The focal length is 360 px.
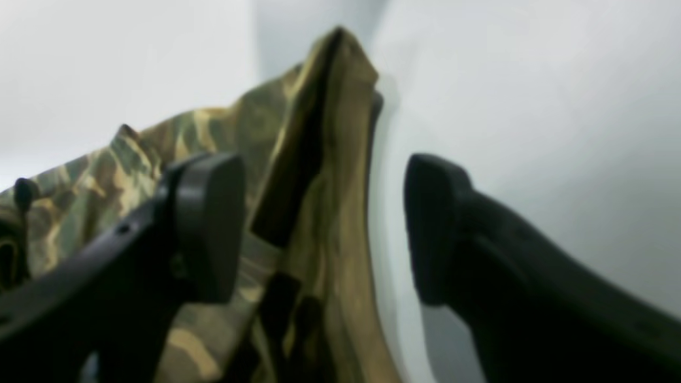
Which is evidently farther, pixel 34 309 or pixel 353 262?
pixel 353 262

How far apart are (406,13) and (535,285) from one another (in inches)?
6.53

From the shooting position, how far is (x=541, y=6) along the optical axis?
15.9 centimetres

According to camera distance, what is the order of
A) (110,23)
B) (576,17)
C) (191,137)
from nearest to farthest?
(576,17), (191,137), (110,23)

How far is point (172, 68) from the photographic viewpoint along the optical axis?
27.8 centimetres

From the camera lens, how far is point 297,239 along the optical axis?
18.3cm

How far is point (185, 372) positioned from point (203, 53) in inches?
8.46

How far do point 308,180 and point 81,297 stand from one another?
5.20 inches

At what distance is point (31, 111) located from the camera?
39.6 cm

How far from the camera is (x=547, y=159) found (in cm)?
14.6

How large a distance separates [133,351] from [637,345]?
86 mm

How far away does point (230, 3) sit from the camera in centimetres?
25.8

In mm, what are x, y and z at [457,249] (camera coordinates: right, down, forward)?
(26, 13, 83)

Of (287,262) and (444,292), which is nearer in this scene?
(444,292)

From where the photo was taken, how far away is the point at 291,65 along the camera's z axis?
22.0 cm

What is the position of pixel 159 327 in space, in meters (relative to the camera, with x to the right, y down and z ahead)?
(-0.042, 0.031, 0.079)

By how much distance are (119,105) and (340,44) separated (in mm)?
238

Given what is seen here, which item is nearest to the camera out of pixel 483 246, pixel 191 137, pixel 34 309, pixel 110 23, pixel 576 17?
pixel 34 309

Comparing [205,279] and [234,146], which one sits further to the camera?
[234,146]

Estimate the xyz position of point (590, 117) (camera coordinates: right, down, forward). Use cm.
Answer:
(9.5, -2.8, 14.2)

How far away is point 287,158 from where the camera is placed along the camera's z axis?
6.75 inches

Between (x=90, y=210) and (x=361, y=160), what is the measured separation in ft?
0.635

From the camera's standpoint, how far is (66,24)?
1.281ft
